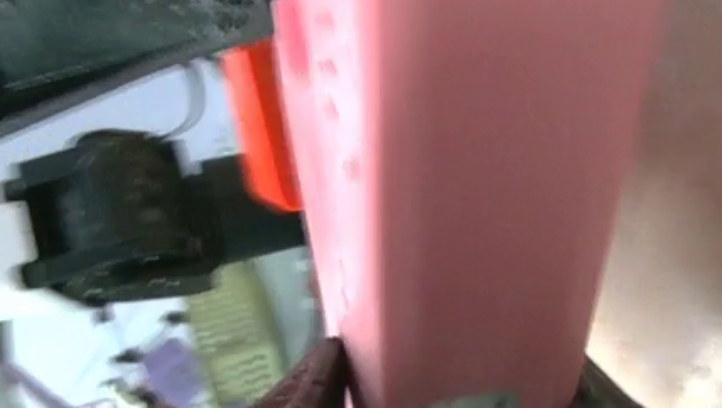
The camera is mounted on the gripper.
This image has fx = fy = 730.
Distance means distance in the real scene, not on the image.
Say how far point x=545, y=9 is from point x=398, y=127. About 1.7 cm.
What's the range from the camera to point x=684, y=230? About 14.5 cm.
Is it point x=375, y=59 or point x=220, y=383 that's farther from the camera? Point x=220, y=383.
distance from point x=142, y=7 to point x=684, y=230? About 11.8 cm.
Which has the lower depth value, point x=398, y=127 or point x=142, y=7? Point x=398, y=127.
